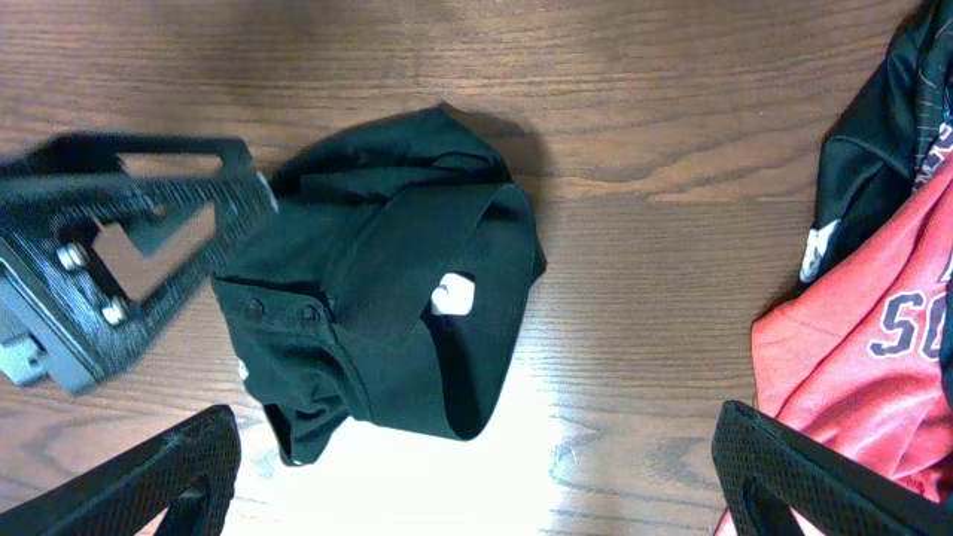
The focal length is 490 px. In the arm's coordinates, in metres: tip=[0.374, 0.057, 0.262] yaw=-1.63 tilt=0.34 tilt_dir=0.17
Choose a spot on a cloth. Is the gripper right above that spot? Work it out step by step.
Cloth: at (405, 207)
Going straight down, the gripper lands at: (501, 283)
Error right in the picture ≈ -0.060 m
Error up in the picture ≈ 0.051 m
Picture right, in the arm's axes = (cos(yaw), sin(yaw)) = (cos(-1.63), sin(-1.63)) = (-0.059, -0.998)
Picture up, in the arm's axes = (-sin(yaw), cos(yaw)) = (0.998, -0.059)
Move = error right × picture right + error up × picture up = -0.060 × (-0.059, -0.998) + 0.051 × (0.998, -0.059) = (0.054, 0.057) m
Target = tip + move = (0.374, 0.057) + (0.054, 0.057) = (0.428, 0.114) m
Distance to move = √(0.054² + 0.057²) = 0.079 m
Lined up (within 0.02 m)? 0.079 ≥ 0.02, so no
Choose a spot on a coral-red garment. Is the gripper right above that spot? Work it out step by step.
Coral-red garment: at (845, 344)
Going straight down, the gripper lands at: (501, 283)
Error right in the picture ≈ 0.239 m
Error up in the picture ≈ -0.042 m
Picture right, in the arm's axes = (cos(yaw), sin(yaw)) = (cos(-1.63), sin(-1.63)) = (-0.059, -0.998)
Picture up, in the arm's axes = (-sin(yaw), cos(yaw)) = (0.998, -0.059)
Move = error right × picture right + error up × picture up = 0.239 × (-0.059, -0.998) + (-0.042) × (0.998, -0.059) = (-0.056, -0.236) m
Target = tip + move = (0.374, 0.057) + (-0.056, -0.236) = (0.318, -0.179) m
Distance to move = √((-0.056)² + (-0.236)²) = 0.243 m
Lined up (within 0.02 m)? 0.243 ≥ 0.02, so no
